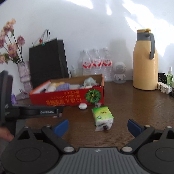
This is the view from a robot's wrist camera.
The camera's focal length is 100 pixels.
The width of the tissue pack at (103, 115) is 2.0 inches.
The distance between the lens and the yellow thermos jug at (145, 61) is 16.3 inches.
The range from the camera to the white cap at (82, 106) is 13.8 inches.
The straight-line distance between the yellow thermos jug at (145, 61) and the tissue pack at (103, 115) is 13.2 inches.
